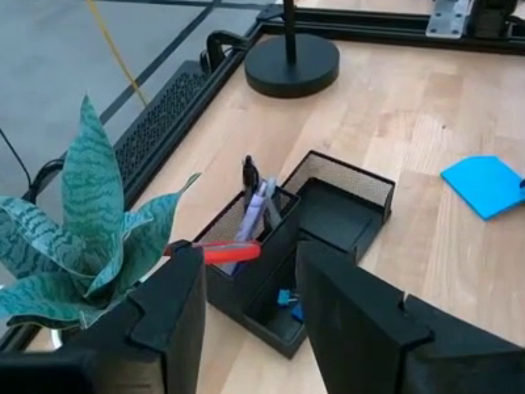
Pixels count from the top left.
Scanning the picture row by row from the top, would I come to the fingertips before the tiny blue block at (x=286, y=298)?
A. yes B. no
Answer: A
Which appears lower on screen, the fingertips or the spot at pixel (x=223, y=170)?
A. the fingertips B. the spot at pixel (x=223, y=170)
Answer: A
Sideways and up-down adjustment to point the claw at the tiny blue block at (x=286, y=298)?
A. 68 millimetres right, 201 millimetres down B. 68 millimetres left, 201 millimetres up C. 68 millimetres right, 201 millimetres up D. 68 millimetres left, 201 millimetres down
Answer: A
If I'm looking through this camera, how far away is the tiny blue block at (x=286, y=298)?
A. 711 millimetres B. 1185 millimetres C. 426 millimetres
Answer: C
